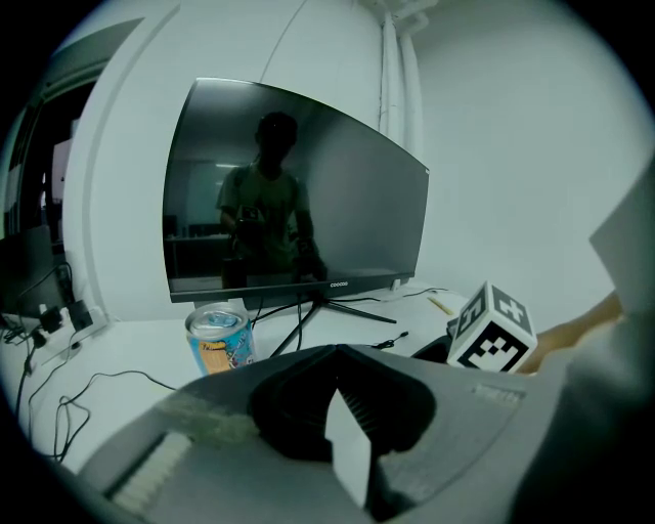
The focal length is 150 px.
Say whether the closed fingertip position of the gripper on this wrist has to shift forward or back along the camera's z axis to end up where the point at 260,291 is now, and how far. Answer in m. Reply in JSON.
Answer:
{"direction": "forward", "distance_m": 0.137}

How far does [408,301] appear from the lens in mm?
534

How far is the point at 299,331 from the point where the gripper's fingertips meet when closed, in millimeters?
228

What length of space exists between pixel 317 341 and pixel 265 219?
25.2 cm

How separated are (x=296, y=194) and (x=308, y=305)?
10.73 inches

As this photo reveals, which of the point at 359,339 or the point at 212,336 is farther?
the point at 359,339

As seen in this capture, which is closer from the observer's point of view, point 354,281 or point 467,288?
point 354,281

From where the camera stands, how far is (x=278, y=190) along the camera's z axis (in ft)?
0.73

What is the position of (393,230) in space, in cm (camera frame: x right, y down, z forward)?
(16.2, -8.9, 37.6)

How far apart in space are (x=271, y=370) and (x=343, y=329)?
30.8 centimetres

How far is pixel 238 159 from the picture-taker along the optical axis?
0.18m

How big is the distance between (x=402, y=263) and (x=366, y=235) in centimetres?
17.5

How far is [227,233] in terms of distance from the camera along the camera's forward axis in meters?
0.20

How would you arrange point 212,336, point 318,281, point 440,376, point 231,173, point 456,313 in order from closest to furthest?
point 440,376 → point 212,336 → point 231,173 → point 318,281 → point 456,313

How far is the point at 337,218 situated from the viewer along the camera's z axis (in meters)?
0.29

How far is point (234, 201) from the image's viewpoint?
0.637ft

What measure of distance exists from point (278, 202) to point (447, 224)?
872 millimetres

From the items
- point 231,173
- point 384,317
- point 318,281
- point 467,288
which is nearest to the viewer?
point 231,173

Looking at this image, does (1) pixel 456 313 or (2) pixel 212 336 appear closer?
(2) pixel 212 336

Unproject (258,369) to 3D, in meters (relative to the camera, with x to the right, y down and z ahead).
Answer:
(-0.035, 0.051, 0.062)

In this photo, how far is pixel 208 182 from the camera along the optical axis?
168 mm

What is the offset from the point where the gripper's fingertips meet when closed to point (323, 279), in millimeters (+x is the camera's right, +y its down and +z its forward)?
(-21, -23, 197)

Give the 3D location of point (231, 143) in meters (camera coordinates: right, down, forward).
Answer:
(-0.143, -0.176, 0.167)

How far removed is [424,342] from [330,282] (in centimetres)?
26.5

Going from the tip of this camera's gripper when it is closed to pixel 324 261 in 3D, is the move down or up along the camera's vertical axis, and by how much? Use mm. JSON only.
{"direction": "up", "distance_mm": 60}

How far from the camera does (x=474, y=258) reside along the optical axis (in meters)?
0.60

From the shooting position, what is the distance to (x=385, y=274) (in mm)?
403
